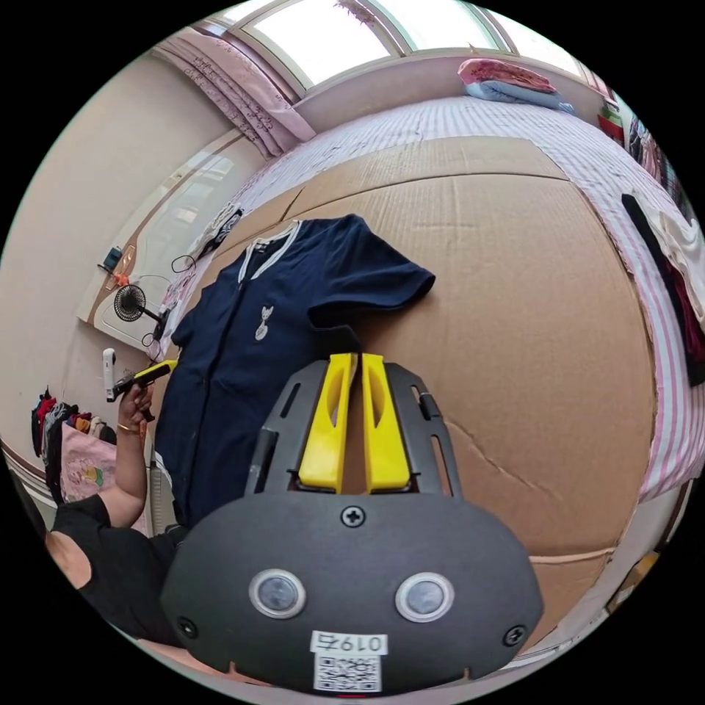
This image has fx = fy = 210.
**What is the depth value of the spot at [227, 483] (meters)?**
0.371 m

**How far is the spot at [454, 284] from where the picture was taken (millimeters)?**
310 mm

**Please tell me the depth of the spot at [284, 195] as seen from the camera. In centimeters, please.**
93.2 cm

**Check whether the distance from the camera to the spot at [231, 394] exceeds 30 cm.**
yes

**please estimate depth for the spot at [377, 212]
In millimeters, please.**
483 mm

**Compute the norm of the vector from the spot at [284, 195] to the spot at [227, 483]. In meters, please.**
1.344 m

